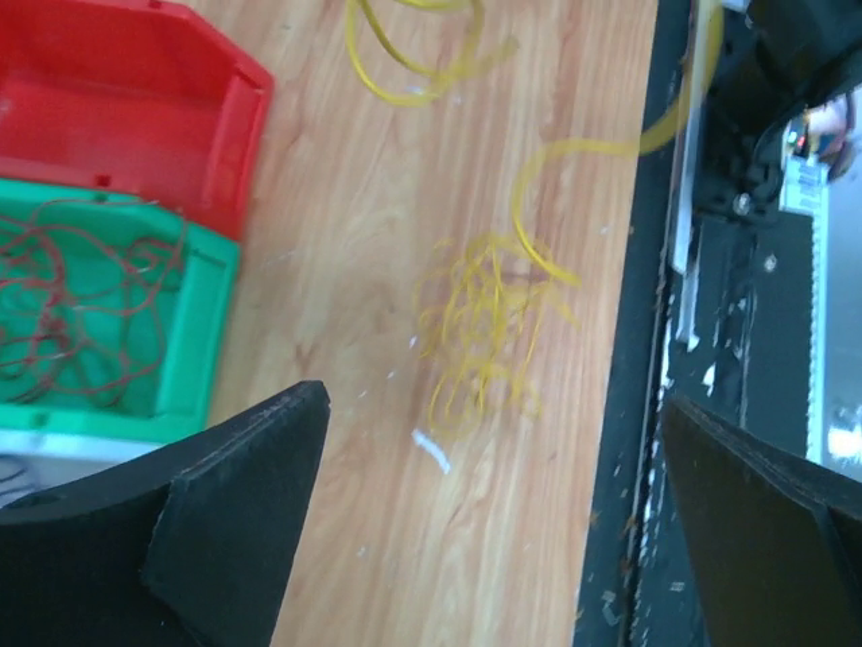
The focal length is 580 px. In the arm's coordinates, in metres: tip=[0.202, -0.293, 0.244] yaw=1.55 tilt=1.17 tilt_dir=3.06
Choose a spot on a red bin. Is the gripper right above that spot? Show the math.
Red bin: pixel (82, 93)
Spot straight below the gripper: (436, 461)
Offset right in the image ≈ -0.248 m
Offset up in the image ≈ 0.228 m
Image right, in the arm's axes = (cos(yaw), sin(yaw)) = (cos(1.55), sin(1.55)) = (0.021, 1.000)
Image up, in the arm's axes = (-sin(yaw), cos(yaw)) = (-1.000, 0.021)
Move = offset right × image right + offset up × image up = -0.248 × (0.021, 1.000) + 0.228 × (-1.000, 0.021) = (-0.233, -0.243) m
Target = tip + move = (0.202, -0.293) + (-0.233, -0.243) = (-0.031, -0.536) m
Length of the move = √((-0.233)² + (-0.243)²) = 0.337 m
Lined up (within 0.02 m)? 0.337 ≥ 0.02, so no
